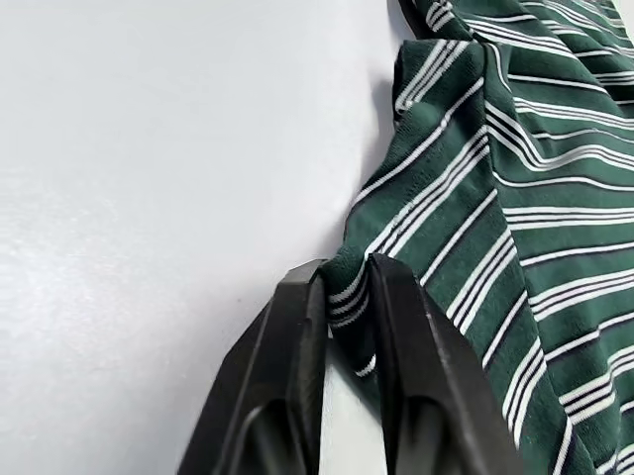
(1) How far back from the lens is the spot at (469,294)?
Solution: 12.2 centimetres
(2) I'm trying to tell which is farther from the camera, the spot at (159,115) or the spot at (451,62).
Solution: The spot at (451,62)
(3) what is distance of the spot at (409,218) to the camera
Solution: 12.1 centimetres
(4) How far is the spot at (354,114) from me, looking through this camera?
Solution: 14.2 centimetres
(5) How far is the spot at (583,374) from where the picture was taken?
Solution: 13.2 centimetres
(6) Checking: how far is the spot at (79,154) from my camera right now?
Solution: 8.9 centimetres
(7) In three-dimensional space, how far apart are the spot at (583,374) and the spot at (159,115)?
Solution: 20.0 centimetres
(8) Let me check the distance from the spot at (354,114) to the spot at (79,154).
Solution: 10.8 centimetres
